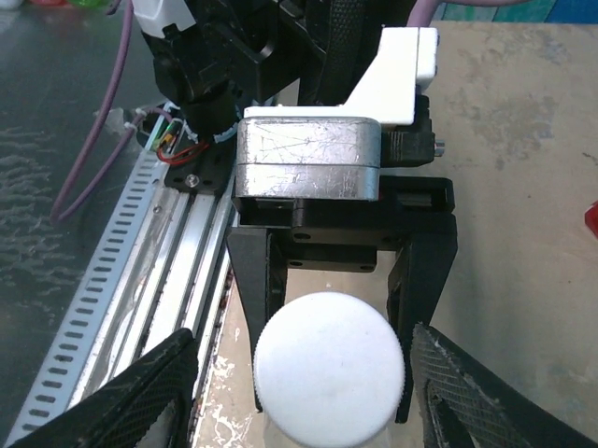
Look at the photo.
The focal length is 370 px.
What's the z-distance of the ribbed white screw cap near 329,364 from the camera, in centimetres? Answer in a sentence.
Along the camera's viewing axis, the ribbed white screw cap near 329,364 is 9.2 cm out.

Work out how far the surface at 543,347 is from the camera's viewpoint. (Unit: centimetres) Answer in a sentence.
The distance between the lens and the surface at 543,347 is 30.9 cm.

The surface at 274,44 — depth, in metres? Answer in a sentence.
The surface at 274,44 is at a depth of 0.208 m.

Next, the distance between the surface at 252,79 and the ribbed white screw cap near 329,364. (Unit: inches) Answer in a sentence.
Measured point to point, the surface at 252,79 and the ribbed white screw cap near 329,364 are 7.1 in apart.

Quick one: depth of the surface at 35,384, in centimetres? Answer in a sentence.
The camera is separated from the surface at 35,384 by 31.8 cm.

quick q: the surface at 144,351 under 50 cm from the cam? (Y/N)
Y.

